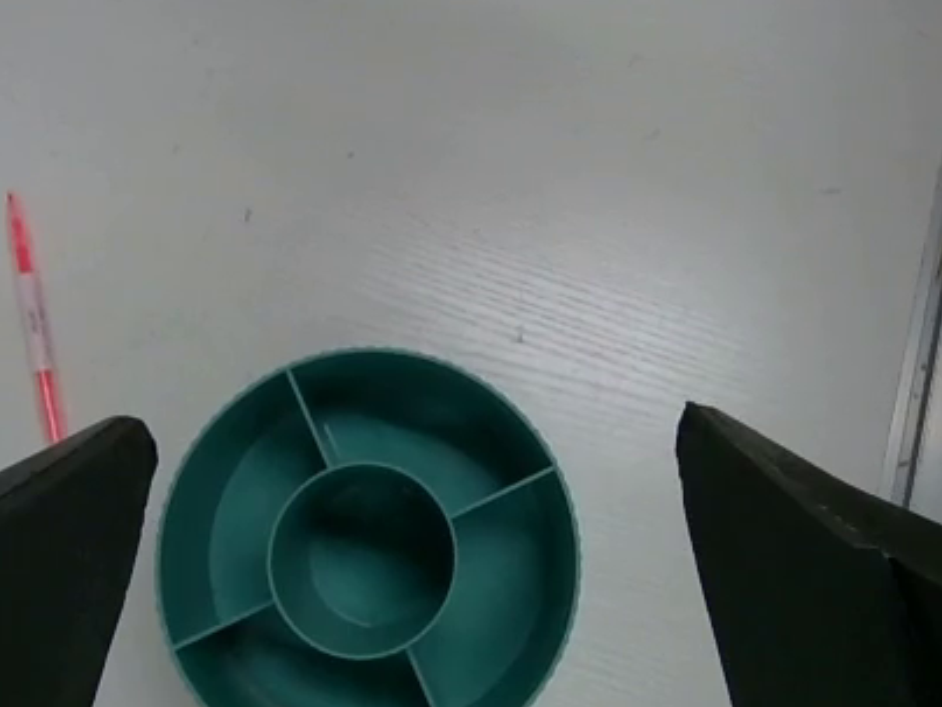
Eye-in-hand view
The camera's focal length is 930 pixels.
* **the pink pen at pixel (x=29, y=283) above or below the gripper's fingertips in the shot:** above
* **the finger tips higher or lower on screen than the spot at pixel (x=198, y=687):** higher
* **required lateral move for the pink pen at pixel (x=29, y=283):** left
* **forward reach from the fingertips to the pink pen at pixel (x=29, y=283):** 21.2 centimeters
